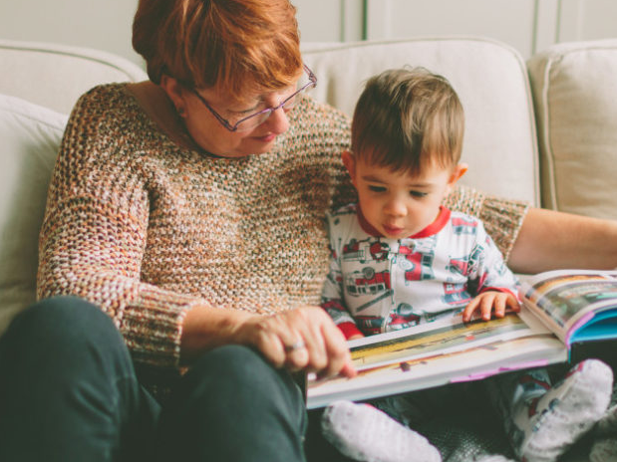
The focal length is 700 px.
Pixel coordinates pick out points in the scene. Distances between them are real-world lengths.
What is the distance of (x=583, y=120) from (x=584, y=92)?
57 millimetres

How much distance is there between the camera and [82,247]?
3.06 feet

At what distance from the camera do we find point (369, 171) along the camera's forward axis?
108 centimetres

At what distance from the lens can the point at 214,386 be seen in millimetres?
743

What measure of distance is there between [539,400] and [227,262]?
485 mm

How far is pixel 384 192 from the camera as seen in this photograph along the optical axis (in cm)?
109

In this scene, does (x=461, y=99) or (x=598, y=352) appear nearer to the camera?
(x=598, y=352)

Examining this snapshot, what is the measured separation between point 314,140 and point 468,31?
4.19ft

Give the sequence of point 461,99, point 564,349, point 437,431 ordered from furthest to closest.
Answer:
point 461,99, point 437,431, point 564,349

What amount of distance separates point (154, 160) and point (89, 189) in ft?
0.34

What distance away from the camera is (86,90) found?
1350 mm

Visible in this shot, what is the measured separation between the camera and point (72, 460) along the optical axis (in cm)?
68

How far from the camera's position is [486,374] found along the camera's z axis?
2.78ft

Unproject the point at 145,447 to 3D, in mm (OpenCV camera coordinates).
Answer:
(-196, 260, 836)

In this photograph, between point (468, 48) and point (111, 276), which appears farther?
point (468, 48)

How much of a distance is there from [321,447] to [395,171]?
0.41 metres

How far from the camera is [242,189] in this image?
1.09 meters

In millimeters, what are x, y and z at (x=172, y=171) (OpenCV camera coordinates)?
(-199, -87, 1033)

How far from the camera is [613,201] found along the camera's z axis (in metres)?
1.34

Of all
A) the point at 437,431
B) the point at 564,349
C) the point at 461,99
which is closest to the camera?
the point at 564,349

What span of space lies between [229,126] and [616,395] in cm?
66

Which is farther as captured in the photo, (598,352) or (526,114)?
(526,114)

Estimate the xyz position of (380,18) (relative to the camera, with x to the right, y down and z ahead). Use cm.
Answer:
(22, -66, 222)
